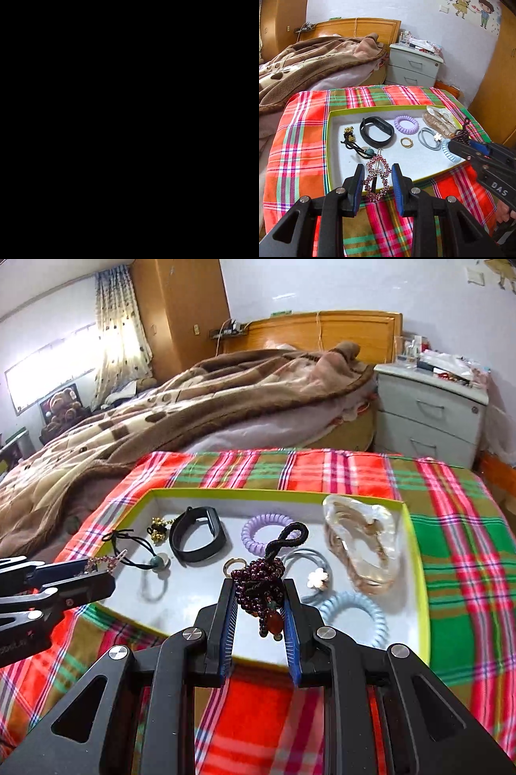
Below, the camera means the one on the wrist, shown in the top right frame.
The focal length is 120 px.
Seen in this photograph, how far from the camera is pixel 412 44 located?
0.830m

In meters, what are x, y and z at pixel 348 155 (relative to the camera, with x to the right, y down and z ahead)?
(-0.061, 0.043, 0.183)

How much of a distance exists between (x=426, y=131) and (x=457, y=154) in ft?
0.387

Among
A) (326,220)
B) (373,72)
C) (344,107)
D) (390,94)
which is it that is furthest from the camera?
(373,72)

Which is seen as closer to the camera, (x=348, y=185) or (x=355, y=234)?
(x=348, y=185)

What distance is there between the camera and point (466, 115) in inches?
13.66

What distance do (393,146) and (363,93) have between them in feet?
0.582

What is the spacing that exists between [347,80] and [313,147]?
40.5cm

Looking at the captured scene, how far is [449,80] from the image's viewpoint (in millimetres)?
1056

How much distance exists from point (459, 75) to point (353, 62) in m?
1.148

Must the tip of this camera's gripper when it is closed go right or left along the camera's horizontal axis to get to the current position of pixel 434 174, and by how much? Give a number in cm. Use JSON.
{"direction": "right", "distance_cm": 7.8}

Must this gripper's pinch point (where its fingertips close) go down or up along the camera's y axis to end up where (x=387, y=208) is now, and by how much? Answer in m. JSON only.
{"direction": "down", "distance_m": 0.064}

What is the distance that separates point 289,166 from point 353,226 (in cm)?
13.9

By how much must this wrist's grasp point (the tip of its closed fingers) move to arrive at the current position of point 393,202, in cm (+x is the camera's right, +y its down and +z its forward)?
(2.1, 5.8, 1.8)

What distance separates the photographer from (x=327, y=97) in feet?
0.894

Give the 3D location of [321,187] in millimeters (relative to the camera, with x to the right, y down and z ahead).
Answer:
(-91, 83, 137)

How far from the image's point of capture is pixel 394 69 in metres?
0.853

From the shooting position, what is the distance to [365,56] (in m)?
0.626

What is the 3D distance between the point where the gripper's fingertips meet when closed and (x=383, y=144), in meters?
0.075

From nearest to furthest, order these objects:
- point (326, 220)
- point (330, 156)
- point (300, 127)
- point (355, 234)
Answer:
point (326, 220), point (355, 234), point (330, 156), point (300, 127)

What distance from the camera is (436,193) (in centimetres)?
16.2

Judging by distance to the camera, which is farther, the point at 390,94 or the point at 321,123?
the point at 390,94

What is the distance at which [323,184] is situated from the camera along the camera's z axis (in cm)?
14.2

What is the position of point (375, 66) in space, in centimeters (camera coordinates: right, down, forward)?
(-7.1, -39.9, 70.5)

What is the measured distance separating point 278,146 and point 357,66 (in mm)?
511

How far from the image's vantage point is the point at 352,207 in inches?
2.41

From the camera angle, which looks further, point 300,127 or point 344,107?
point 344,107
